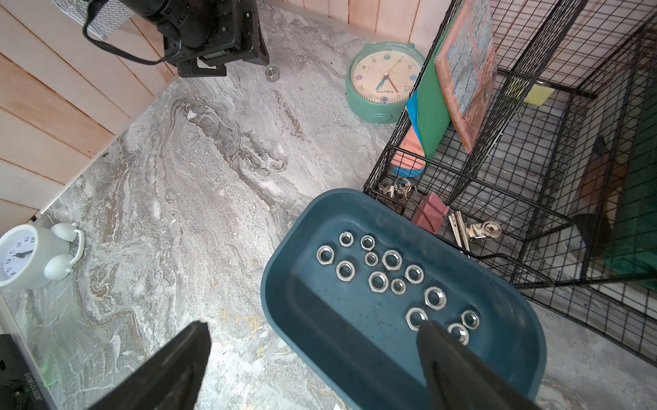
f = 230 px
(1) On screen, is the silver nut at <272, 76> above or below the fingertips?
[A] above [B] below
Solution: [A]
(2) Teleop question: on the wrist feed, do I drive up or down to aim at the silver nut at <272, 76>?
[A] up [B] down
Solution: [A]
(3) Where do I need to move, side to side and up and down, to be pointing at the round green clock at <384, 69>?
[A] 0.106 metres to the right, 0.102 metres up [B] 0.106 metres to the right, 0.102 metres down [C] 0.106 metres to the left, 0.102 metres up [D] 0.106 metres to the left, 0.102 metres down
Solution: [A]
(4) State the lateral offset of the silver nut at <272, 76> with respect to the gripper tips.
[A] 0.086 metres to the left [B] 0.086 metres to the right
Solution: [A]
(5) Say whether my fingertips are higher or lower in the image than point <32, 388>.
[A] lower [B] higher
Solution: [B]
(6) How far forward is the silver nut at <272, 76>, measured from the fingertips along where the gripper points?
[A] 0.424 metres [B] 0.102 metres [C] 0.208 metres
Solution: [A]
